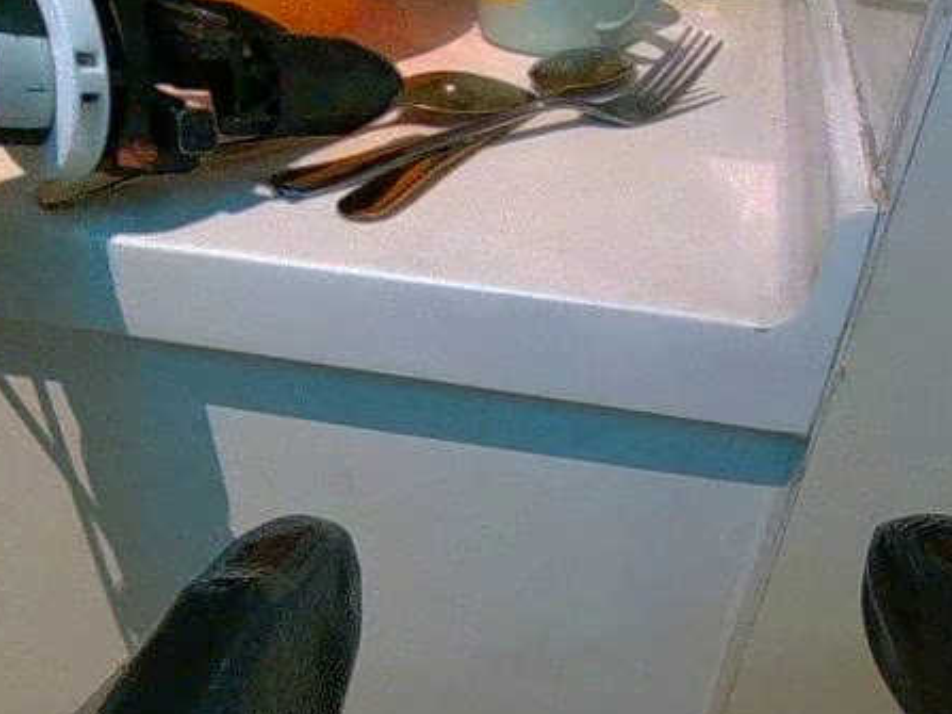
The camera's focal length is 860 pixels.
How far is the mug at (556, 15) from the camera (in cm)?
39.9
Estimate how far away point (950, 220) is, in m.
0.20
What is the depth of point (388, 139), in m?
0.31
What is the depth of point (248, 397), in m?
0.30
